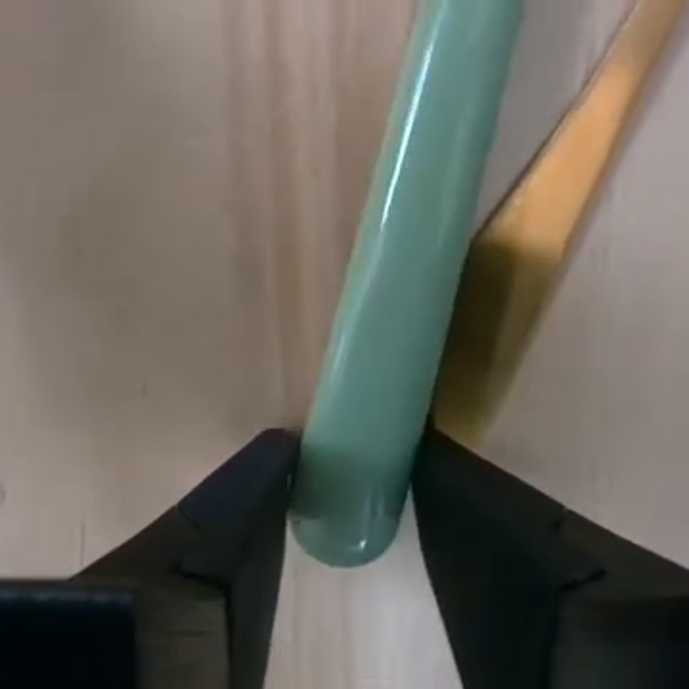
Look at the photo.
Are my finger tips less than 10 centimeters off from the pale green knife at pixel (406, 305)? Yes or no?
Yes.
